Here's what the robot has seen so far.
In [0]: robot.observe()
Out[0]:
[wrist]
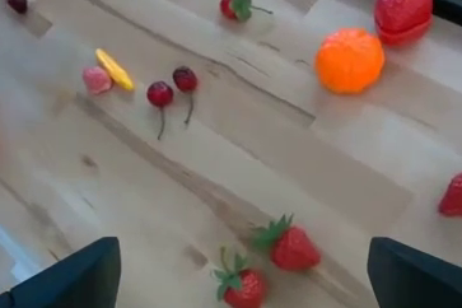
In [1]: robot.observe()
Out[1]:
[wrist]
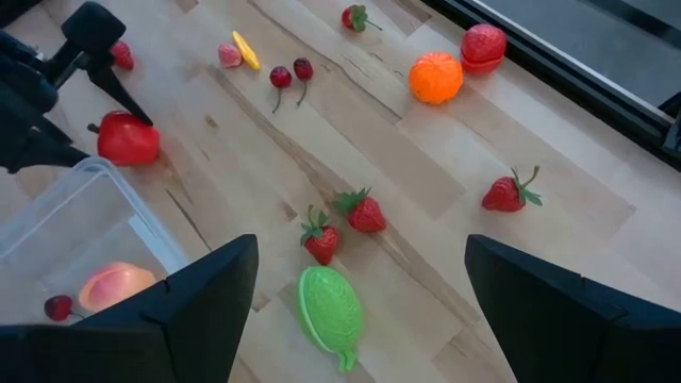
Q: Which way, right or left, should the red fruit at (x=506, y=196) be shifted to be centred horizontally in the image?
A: Left.
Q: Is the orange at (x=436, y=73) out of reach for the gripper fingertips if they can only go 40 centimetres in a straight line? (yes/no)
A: No.
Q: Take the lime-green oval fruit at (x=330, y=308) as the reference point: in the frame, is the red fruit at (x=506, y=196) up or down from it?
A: Up.
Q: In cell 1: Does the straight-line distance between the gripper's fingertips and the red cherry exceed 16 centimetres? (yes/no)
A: Yes.
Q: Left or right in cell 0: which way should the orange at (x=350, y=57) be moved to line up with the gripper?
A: Left.
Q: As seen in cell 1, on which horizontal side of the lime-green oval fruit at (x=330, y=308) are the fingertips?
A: Right.
